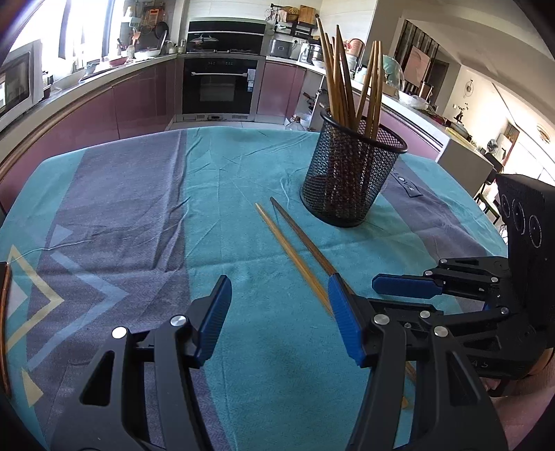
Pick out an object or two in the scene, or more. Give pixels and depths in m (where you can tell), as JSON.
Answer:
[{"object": "black mesh cup", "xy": [350, 177]}, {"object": "oven", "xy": [218, 83], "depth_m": 1.764}]

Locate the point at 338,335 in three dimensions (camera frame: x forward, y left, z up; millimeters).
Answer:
(130, -42, -78)

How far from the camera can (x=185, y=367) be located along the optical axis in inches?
2.14

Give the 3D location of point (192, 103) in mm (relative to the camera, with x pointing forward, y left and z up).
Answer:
(1858, 905, 1267)

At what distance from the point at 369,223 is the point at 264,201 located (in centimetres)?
11.7

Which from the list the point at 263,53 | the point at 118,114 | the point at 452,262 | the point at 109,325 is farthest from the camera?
the point at 263,53

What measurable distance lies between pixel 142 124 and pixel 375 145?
1.424 meters

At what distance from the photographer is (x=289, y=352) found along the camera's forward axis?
0.117 m

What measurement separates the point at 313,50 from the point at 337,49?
1.995 metres

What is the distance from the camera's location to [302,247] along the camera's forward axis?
18.0cm

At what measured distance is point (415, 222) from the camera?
0.788ft

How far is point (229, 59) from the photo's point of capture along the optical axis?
159.6 cm

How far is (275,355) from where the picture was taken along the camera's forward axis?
114 millimetres

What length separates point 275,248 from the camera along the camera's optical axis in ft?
0.570

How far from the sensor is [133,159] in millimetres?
215

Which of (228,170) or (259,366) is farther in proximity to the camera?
(228,170)

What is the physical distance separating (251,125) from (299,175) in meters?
2.112

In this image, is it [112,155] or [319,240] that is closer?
[319,240]
